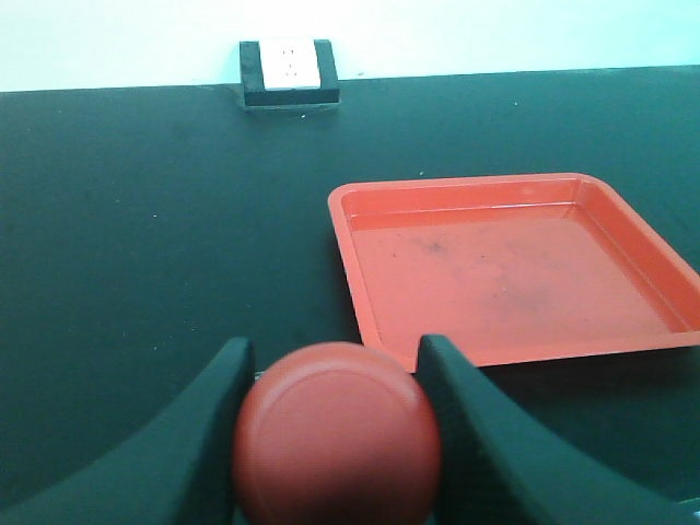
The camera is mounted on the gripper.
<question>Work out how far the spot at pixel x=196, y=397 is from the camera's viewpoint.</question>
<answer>Roughly 9.3 centimeters.</answer>
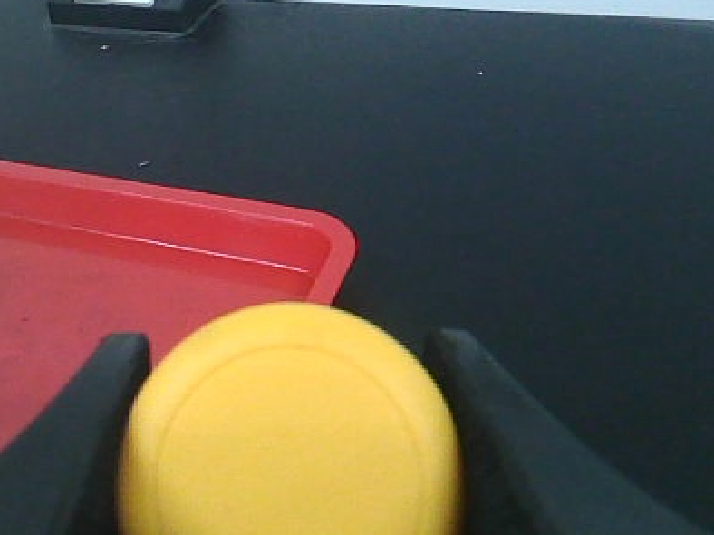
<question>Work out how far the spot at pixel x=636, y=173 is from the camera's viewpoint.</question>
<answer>Roughly 61.7 centimeters.</answer>
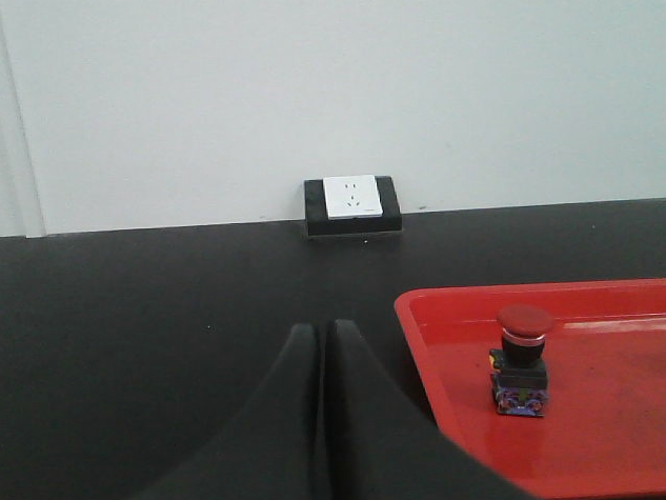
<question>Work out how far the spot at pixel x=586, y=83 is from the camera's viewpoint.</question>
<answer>Roughly 84.7 centimeters.</answer>
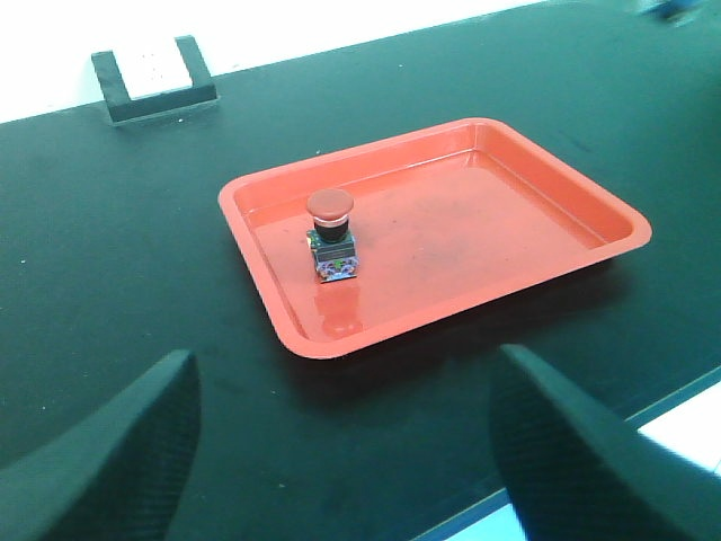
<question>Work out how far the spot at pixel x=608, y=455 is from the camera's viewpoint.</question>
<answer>Roughly 7.7 centimeters.</answer>
